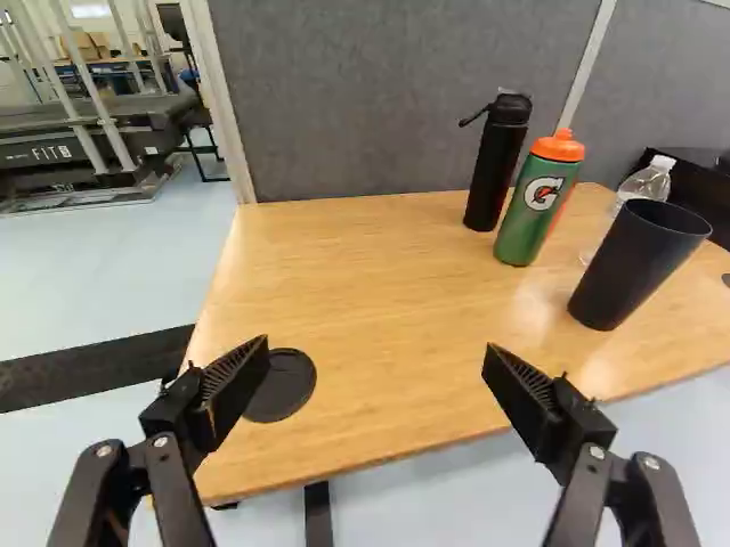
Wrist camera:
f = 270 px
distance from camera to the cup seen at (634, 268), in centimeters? 32.1 cm
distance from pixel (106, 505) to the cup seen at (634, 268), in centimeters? 47.3 cm
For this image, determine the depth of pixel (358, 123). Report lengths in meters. 0.640 m
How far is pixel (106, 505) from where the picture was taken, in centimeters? 8.3 cm
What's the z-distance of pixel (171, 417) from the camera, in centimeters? 10.5 cm
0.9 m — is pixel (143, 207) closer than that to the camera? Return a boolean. false
